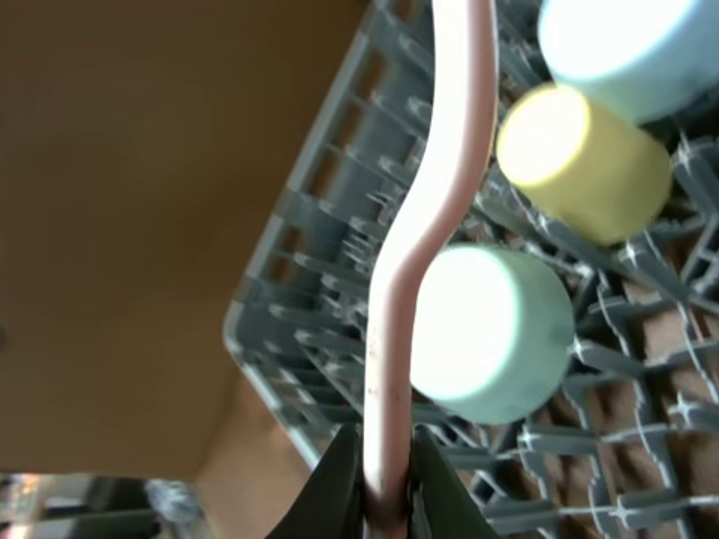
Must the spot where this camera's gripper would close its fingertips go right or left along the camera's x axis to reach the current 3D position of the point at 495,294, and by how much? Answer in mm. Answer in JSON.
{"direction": "right", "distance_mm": 73}

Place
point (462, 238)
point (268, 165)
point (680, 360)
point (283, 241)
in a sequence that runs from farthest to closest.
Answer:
point (268, 165) > point (283, 241) > point (462, 238) > point (680, 360)

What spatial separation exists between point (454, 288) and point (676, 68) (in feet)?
0.557

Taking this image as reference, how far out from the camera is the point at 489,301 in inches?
10.91

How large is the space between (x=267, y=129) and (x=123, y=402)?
374mm

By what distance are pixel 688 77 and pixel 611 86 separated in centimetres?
3.8

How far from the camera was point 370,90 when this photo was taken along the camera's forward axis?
476 mm

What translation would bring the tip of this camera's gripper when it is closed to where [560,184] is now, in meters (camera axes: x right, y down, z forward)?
(0.100, -0.078, 0.151)

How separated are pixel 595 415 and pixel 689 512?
0.067 metres

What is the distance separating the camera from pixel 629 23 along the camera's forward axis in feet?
0.833

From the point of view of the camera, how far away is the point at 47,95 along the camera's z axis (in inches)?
17.87

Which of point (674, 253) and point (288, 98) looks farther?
point (288, 98)

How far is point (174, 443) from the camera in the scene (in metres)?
0.666

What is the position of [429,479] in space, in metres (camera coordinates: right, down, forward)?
(0.010, 0.030, 0.069)

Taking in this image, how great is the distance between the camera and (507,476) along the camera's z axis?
1.091 feet

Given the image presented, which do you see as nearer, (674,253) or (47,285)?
(674,253)

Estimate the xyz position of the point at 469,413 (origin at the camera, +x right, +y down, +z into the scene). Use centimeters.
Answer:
(6.7, 8.8, 29.2)

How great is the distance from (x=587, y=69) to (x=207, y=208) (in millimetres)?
421

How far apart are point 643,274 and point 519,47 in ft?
0.815

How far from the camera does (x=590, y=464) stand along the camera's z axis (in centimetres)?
29.2

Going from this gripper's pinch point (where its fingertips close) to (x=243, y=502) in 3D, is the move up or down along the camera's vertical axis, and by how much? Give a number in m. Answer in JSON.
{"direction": "down", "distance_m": 0.236}

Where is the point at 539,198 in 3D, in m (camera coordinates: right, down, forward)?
(0.100, -0.039, 0.264)

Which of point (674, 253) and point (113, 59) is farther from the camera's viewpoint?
point (113, 59)

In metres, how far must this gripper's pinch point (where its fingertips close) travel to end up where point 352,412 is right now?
0.362

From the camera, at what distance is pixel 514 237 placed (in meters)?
0.376

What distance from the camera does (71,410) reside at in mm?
584

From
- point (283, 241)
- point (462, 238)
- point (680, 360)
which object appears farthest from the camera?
point (283, 241)
